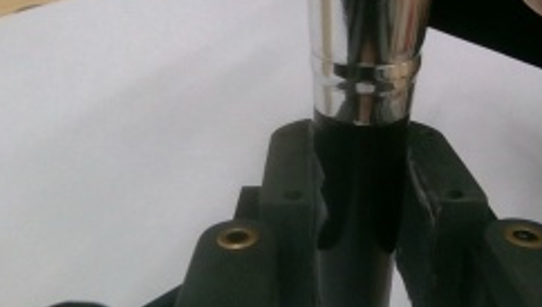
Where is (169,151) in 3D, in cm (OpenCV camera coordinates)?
(-6.2, -0.2, 30.3)

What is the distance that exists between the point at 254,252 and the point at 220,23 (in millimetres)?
401

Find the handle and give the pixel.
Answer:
(359,231)

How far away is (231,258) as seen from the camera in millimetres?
67

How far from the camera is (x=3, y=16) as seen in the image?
0.393 meters

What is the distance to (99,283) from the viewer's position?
0.229m

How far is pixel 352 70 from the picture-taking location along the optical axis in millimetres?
70

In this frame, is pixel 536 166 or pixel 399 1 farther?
pixel 536 166

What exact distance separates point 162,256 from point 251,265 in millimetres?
189

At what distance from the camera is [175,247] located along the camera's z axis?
24.9 cm

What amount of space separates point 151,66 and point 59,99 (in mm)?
74

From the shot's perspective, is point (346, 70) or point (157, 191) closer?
point (346, 70)

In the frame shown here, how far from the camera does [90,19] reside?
16.28 inches

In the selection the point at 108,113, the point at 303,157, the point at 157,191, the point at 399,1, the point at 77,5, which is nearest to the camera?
the point at 399,1

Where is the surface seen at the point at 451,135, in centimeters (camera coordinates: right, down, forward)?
(13.7, -1.4, 36.0)

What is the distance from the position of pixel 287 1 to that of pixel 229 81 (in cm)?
17.9

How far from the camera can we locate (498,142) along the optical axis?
362 mm

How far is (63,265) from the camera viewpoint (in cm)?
23.3
